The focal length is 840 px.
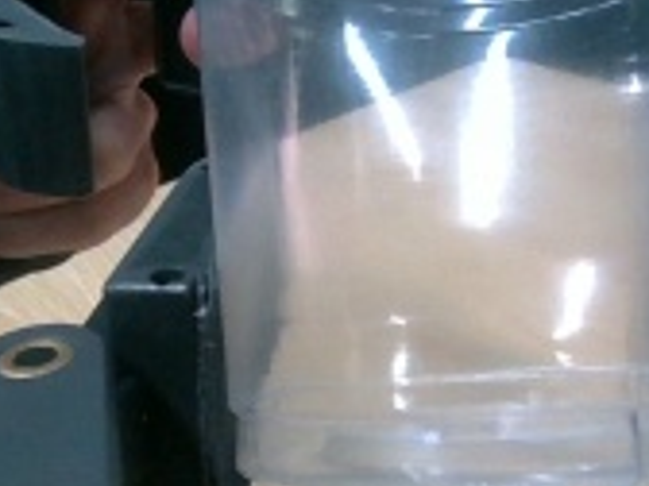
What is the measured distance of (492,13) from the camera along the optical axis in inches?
2.71

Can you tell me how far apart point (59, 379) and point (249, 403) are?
0.64 inches

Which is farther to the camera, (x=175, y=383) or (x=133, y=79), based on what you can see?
(x=133, y=79)

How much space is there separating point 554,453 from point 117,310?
1.54 inches

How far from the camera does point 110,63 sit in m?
0.213

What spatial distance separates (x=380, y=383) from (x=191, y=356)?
0.055ft

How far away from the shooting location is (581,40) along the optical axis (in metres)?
0.069

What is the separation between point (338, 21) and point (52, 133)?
0.184ft

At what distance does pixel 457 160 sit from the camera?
7.1cm

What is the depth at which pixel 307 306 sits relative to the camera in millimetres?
74

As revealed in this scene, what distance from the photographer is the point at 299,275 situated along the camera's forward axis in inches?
2.92

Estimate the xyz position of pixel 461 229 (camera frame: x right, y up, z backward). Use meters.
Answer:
(0.012, 0.001, -0.071)

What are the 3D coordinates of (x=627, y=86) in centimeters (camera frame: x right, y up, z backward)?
(2.6, 1.3, -6.9)

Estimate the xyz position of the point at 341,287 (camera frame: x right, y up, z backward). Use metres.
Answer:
(0.002, -0.004, -0.074)

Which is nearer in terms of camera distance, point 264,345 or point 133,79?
point 264,345

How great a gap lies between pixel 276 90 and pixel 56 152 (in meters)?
0.053

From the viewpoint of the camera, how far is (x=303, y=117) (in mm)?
73

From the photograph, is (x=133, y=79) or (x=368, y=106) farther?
(x=133, y=79)

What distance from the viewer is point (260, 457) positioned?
7.6 centimetres

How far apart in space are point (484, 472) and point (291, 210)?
0.027 m

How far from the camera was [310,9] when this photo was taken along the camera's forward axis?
72 mm
